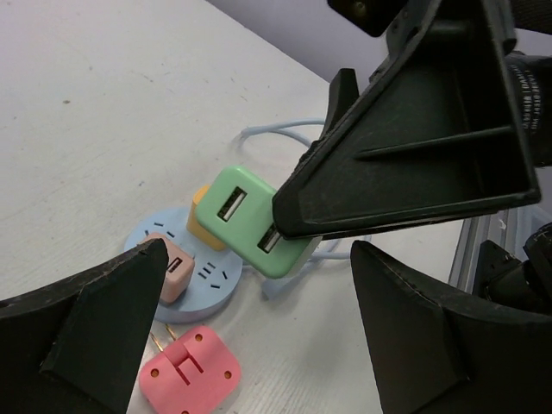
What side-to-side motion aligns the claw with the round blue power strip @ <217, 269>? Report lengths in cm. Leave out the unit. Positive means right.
-3.9
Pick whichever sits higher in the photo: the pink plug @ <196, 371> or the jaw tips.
The jaw tips
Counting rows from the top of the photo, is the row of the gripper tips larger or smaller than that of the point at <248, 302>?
Smaller
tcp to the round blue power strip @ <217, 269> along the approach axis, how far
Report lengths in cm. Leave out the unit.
6.2
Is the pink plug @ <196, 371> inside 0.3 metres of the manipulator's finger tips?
Yes
